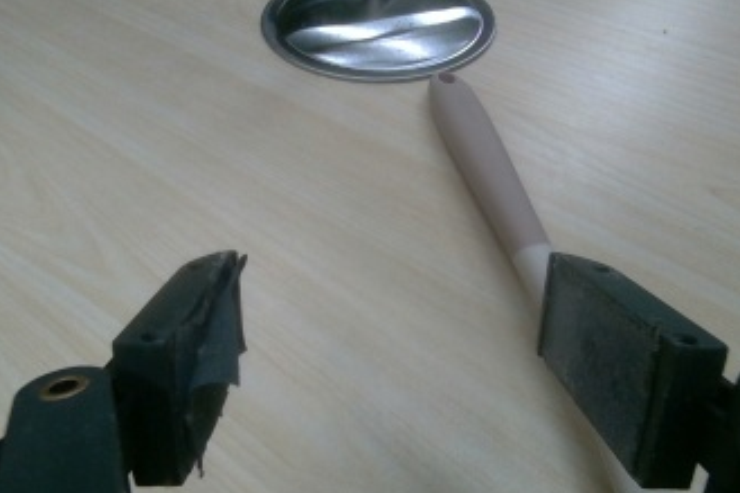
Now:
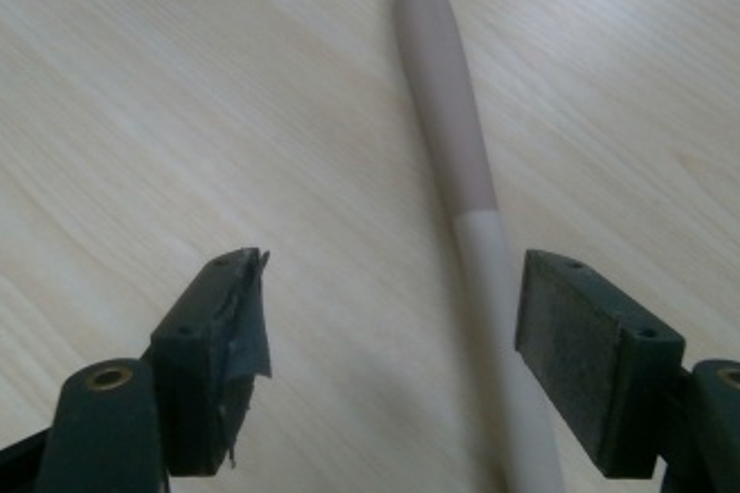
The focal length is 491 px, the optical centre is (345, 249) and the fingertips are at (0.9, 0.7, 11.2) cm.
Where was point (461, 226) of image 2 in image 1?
[520, 262]
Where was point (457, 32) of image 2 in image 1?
[488, 119]
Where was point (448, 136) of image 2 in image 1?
[495, 194]
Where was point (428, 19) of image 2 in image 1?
[461, 112]
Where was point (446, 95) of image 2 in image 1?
[487, 164]
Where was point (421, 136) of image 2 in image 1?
[471, 200]
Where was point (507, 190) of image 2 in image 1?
[553, 232]
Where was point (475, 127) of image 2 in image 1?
[516, 184]
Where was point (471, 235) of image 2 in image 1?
[530, 267]
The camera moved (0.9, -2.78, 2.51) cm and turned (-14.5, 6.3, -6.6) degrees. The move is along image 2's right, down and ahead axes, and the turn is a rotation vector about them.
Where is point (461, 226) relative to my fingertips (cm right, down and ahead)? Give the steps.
Same point in image 1: (520, 262)
Lens distortion: small
With the camera's turn undone = (520, 262) rotated by (14.5, -6.3, 6.6) degrees = (469, 155)
Parallax in y = 155 - 226 = -71 px
Pixels from centre = 155 - 249 = -94 px
Depth = (focal length × move down - pixels from centre × move ahead) / parallax = (491 × (-2.78) - (-94) × 2.51) / (-71) = (-1364.98 - (-235.94)) / (-71) = -1129.04 / (-71) = 15.9 cm
Right of the camera = (x - centre x) × depth / focal length = (461 - 345) × 15.9 / 491 = 3.8 cm
Down from the camera = (y - centre y) × depth / focal length = (226 - 249) × 15.9 / 491 = -0.7 cm
From the fingertips = (right, down, depth) - fingertips = (3.8, -0.7, 15.9) - (0.9, 0.7, 11.2) = (2.9, -1.4, 4.7) cm
If I closed now, would that point be between the fingertips? no
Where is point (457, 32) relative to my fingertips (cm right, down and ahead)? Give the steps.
Same point in image 1: (488, 119)
Lens distortion: small
With the camera's turn undone = (488, 119) rotated by (14.5, -6.3, 6.6) degrees = (465, -4)
Parallax in y = -4 - 32 = -36 px
Pixels from centre = -4 - 249 = -253 px
Depth = (focal length × move down - pixels from centre × move ahead) / parallax = (491 × (-2.78) - (-253) × 2.51) / (-36) = (-1364.98 - (-635.03)) / (-36) = -729.95 / (-36) = 20.3 cm
Right of the camera = (x - centre x) × depth / focal length = (457 - 345) × 20.3 / 491 = 4.6 cm
Down from the camera = (y - centre y) × depth / focal length = (32 - 249) × 20.3 / 491 = -9.0 cm
From the fingertips = (right, down, depth) - fingertips = (4.6, -9.0, 20.3) - (0.9, 0.7, 11.2) = (3.7, -9.7, 9.1) cm
If I closed now, would that point be between the fingertips? no
